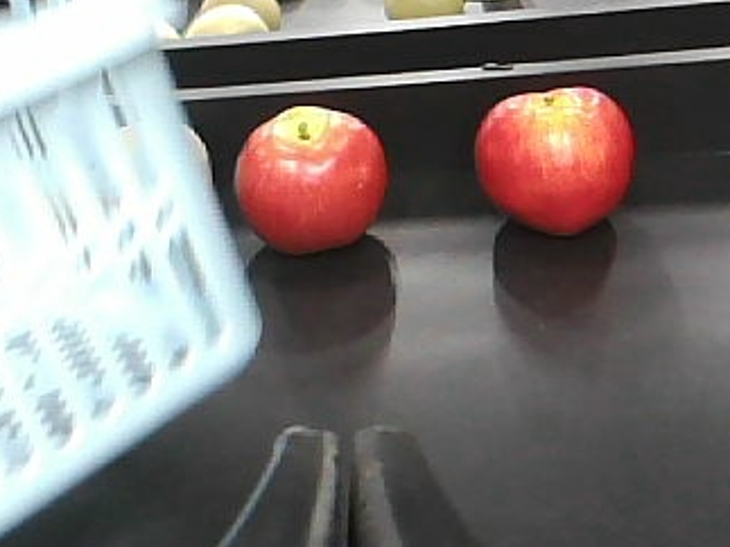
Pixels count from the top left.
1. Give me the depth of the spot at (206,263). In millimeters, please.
Roughly 447 mm
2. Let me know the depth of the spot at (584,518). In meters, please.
Roughly 0.488 m
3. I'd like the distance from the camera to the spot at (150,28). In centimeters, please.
Roughly 41.0 cm
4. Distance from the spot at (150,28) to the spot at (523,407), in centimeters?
Roughly 27.0 cm
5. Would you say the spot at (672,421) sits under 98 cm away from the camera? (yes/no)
Yes
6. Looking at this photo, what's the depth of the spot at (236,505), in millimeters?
Roughly 522 mm
